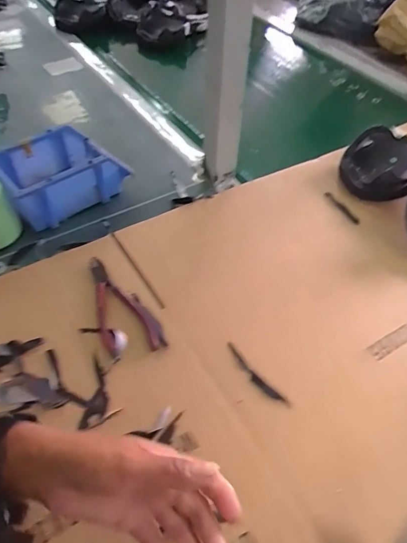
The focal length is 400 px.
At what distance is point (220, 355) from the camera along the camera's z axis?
44.6 centimetres

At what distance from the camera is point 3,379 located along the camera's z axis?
1.383ft

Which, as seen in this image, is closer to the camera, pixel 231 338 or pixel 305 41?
pixel 231 338

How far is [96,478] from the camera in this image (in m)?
0.259

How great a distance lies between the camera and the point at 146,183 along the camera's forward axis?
2.252 feet

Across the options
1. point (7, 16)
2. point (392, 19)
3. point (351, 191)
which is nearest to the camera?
point (351, 191)

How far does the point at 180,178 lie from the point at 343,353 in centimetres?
38.4

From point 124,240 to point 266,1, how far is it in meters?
1.098

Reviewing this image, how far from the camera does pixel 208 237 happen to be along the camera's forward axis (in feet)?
1.986

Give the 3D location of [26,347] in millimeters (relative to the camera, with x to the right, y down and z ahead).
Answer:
(-199, 85, 447)

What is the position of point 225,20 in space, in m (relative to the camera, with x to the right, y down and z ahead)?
(0.026, -0.296, 0.494)

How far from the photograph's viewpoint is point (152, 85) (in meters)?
1.148

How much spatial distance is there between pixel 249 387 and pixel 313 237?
0.264 m

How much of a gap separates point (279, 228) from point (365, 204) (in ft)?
0.505

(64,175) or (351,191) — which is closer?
(64,175)

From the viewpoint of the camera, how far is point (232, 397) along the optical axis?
1.366 feet

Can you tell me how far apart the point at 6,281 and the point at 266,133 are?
0.794 m

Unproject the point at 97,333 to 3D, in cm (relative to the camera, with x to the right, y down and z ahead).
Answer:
(-12.3, 7.3, 46.3)

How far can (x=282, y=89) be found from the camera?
3.409 feet

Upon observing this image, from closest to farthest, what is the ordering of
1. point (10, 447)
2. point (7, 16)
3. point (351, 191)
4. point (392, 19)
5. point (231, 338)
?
point (10, 447) < point (231, 338) < point (351, 191) < point (392, 19) < point (7, 16)

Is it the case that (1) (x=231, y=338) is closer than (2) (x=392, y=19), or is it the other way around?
(1) (x=231, y=338)

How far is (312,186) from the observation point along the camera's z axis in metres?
0.657

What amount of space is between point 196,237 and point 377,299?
0.266 meters
